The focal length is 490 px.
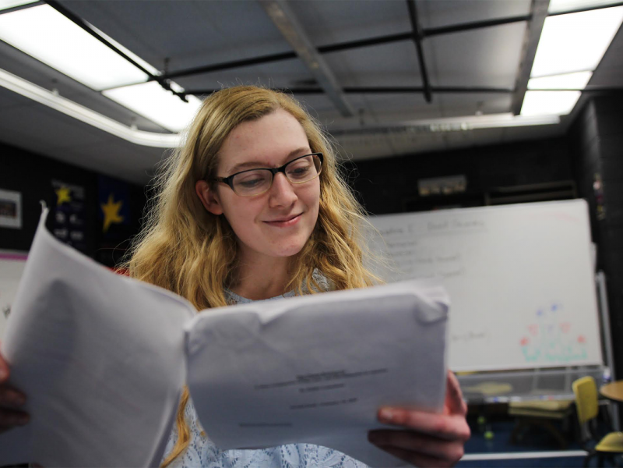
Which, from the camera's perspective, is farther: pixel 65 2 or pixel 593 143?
pixel 593 143

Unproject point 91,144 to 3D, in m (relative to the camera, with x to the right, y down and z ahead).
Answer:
(-2.12, -0.86, 4.64)

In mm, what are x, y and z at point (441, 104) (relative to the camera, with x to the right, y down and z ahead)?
(1196, -1190, 4483)

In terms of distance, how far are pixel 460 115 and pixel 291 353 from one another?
476cm

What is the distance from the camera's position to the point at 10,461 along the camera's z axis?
2.07ft

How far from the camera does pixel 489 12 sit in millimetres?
2983

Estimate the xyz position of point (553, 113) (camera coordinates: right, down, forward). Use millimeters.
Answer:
(2211, -1101, 4493)

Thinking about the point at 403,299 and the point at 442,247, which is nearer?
the point at 403,299

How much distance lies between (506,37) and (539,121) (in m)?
1.35

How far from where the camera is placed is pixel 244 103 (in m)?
0.99

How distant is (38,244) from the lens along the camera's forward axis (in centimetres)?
49

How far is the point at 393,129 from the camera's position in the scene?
4243 mm

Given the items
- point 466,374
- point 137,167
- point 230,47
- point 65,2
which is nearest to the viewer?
point 65,2

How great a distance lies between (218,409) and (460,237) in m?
3.77

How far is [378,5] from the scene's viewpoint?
2831 millimetres

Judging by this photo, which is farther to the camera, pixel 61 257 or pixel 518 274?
pixel 518 274

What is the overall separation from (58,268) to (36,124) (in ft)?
13.7

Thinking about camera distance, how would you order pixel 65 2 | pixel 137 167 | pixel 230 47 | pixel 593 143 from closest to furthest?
1. pixel 65 2
2. pixel 230 47
3. pixel 593 143
4. pixel 137 167

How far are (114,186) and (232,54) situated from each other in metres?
3.31

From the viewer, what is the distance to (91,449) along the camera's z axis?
0.58 m

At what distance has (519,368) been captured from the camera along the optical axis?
145 inches

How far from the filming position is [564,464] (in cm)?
368

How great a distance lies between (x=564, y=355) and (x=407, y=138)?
106 inches
